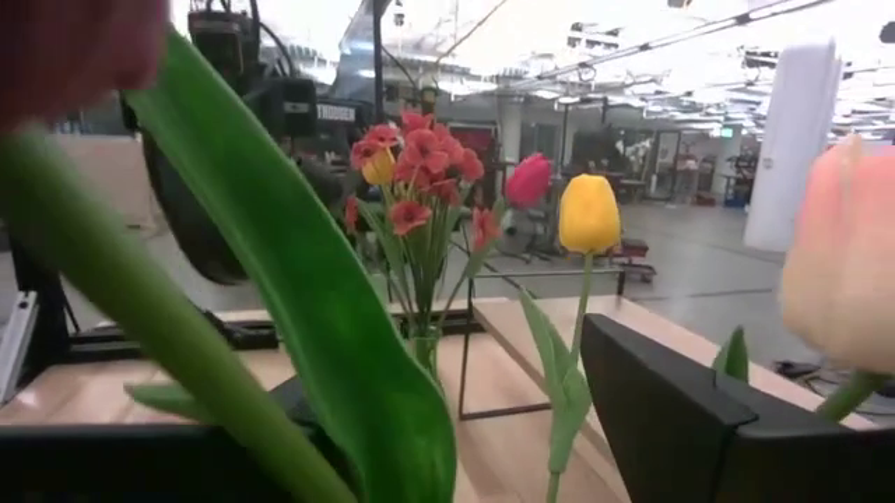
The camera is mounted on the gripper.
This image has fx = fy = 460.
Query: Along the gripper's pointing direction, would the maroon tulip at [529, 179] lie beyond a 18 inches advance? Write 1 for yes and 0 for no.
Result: 0
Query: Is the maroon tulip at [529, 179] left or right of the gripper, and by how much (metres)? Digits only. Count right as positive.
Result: 0.058
